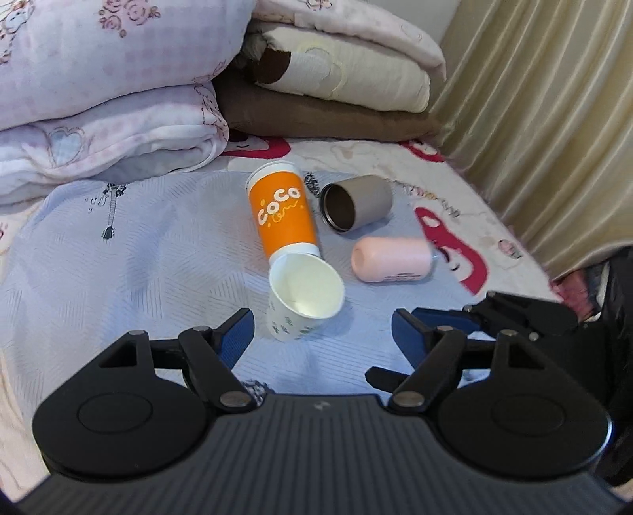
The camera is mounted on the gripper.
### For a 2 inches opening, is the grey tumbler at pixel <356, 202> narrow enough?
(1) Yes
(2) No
2

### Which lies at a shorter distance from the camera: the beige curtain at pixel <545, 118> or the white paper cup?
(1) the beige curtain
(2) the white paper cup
2

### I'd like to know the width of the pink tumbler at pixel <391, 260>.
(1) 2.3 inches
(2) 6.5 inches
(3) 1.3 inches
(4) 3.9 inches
1

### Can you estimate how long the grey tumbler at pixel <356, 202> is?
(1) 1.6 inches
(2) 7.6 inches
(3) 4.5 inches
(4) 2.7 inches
3

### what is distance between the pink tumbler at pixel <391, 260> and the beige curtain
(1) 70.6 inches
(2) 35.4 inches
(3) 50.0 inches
2

